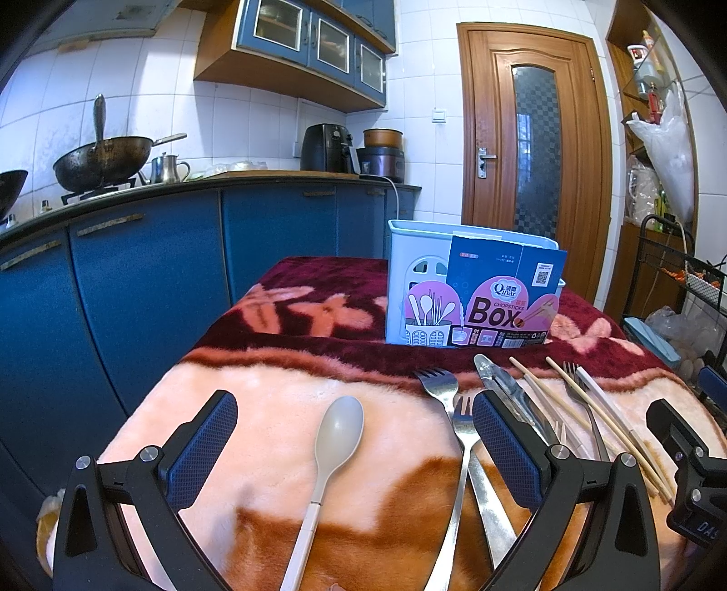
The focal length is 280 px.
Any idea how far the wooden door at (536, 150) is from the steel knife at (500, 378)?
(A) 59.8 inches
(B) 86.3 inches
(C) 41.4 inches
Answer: (A)
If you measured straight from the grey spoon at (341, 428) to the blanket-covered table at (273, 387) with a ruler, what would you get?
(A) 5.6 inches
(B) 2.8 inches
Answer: (B)
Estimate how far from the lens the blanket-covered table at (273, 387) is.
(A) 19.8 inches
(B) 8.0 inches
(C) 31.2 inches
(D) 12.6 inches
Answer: (B)
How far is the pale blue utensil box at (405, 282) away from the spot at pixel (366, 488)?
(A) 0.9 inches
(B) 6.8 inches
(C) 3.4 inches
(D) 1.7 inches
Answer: (B)
